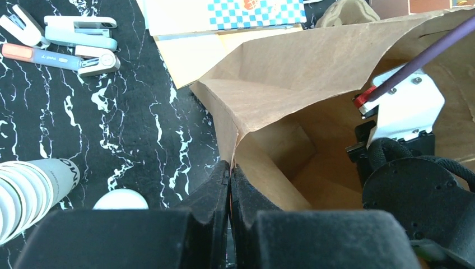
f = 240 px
**Question:** Find the distance between the pale stapler at (71, 31) and the camera. In metres, please.
**Answer:** 0.384

**Question:** narrower than 0.1 metres, the pale stapler at (71, 31)?
**Answer:** Yes

**Question:** I'd like the distance from the camera to the brown paper bag. In metres, please.
**Answer:** 0.459

